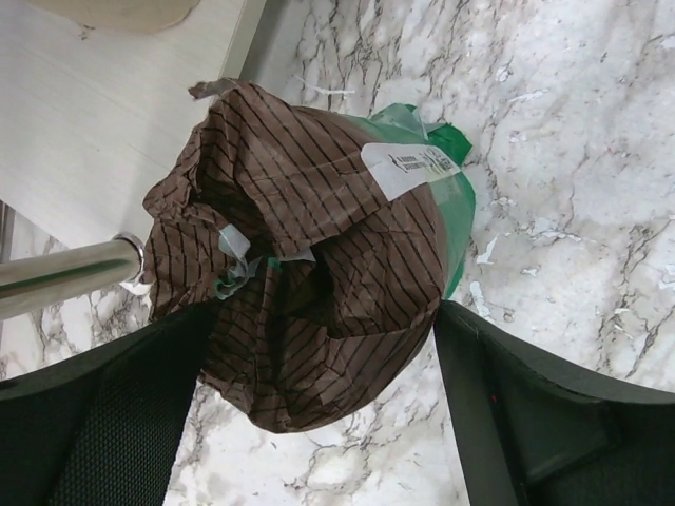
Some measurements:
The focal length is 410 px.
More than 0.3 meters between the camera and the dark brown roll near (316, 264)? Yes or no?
No.
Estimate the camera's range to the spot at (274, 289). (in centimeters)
12.9 centimeters.
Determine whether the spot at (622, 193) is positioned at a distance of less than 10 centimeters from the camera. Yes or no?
No.
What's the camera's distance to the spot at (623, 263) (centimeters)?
21.8 centimeters.
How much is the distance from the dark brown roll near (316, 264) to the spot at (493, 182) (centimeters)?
14.2 centimeters.
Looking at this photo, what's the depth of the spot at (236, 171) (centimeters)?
11.9 centimeters.
